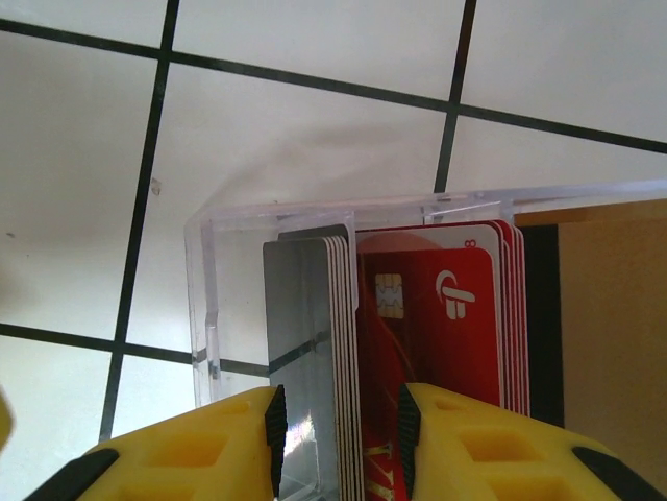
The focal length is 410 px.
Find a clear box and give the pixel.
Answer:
[233,245]

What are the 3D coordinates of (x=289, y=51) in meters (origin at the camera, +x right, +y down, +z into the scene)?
(-0.015, -0.069, 0.139)

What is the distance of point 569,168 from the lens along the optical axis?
0.144 metres

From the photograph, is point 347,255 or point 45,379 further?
point 45,379

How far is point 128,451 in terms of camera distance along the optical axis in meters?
0.064

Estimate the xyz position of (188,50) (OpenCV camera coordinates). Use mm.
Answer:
(-49, -69, 138)

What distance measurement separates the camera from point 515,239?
0.265ft

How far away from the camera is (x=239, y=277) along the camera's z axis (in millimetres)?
141

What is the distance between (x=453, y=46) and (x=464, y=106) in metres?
0.021

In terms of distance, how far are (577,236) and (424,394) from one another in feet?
0.163

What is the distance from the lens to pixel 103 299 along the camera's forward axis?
13.9 centimetres

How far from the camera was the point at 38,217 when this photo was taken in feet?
0.450

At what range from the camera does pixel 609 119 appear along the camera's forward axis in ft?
0.474

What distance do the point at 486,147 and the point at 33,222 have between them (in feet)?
0.513

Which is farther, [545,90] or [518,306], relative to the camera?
[545,90]

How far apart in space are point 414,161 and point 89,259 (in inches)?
4.55

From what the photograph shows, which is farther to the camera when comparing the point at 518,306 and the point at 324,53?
the point at 324,53

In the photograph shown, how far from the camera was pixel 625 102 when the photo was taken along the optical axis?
0.145 m
